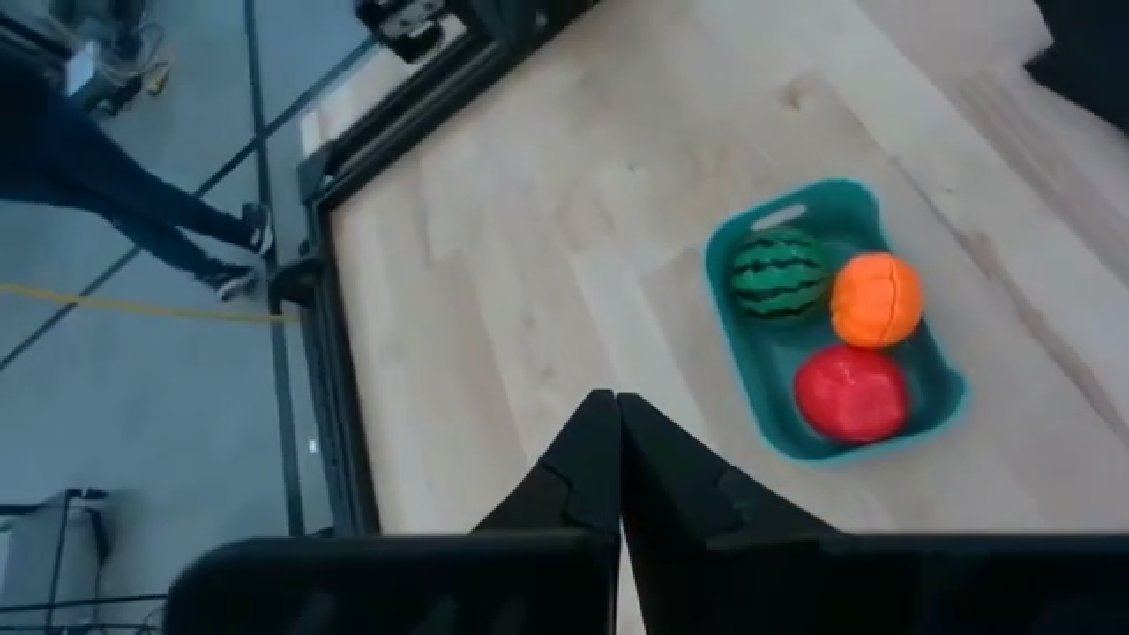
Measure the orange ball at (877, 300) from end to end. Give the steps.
Physical span ~ 5.1 cm
Opposite edges: (877, 253), (877, 348)
Span in pixels = 348 - 253 = 95 px
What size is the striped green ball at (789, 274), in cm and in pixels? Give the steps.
Physical span ~ 5.6 cm
Opposite edges: (731, 274), (831, 274)
Span in pixels = 831 - 731 = 100 px
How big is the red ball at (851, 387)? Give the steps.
Physical span ~ 5.0 cm
Opposite edges: (851, 348), (851, 441)
Span in pixels = 441 - 348 = 93 px
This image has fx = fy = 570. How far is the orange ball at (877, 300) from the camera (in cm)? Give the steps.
Distance from the camera = focal length * physical span / span in pixels = 570 * 5.1 / 95 = 30.6 cm
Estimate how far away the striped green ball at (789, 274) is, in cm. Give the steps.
Distance from the camera = focal length * physical span / span in pixels = 570 * 5.6 / 100 = 31.9 cm
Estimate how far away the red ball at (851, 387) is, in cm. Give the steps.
Distance from the camera = focal length * physical span / span in pixels = 570 * 5.0 / 93 = 30.6 cm
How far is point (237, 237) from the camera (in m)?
2.28
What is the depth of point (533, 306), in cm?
48.5
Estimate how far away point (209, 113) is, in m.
2.95
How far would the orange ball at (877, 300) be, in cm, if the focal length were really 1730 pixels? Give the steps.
Distance from the camera = focal length * physical span / span in pixels = 1730 * 5.1 / 95 = 92.9 cm
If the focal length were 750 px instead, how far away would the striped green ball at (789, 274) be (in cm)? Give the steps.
Distance from the camera = focal length * physical span / span in pixels = 750 * 5.6 / 100 = 42.0 cm
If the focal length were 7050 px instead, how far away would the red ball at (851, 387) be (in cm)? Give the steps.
Distance from the camera = focal length * physical span / span in pixels = 7050 * 5.0 / 93 = 379.0 cm
